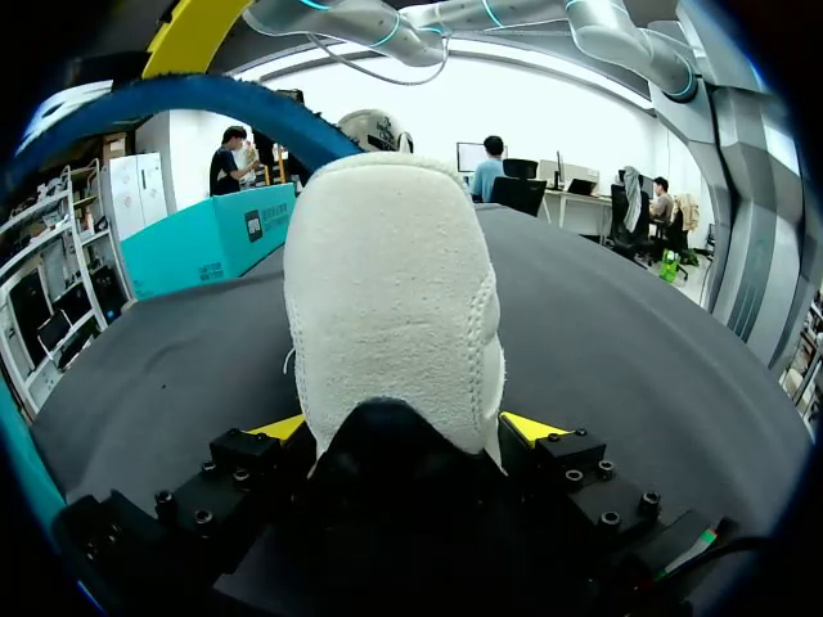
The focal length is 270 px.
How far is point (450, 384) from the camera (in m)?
0.071
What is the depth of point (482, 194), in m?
2.200
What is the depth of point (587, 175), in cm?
272.9
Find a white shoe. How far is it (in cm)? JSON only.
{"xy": [392, 305], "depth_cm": 6.8}
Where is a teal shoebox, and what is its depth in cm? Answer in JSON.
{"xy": [215, 238], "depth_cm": 32.1}
